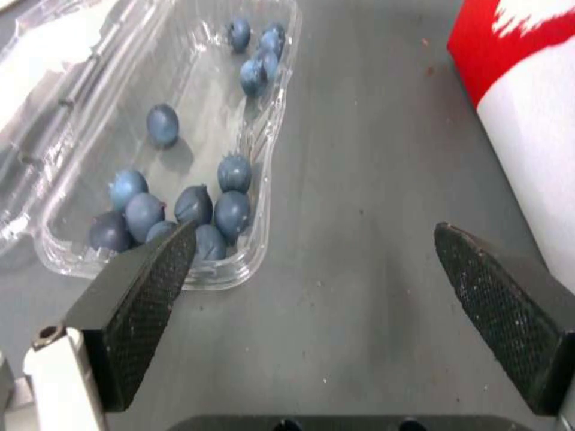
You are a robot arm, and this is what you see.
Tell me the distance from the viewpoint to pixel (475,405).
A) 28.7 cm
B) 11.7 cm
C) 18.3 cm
B
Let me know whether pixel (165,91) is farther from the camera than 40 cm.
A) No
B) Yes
A
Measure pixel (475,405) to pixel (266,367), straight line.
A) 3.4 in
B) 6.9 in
A
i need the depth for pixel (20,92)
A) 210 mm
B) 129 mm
A
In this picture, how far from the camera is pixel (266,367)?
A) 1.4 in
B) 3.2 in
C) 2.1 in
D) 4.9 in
D
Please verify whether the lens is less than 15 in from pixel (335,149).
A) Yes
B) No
A
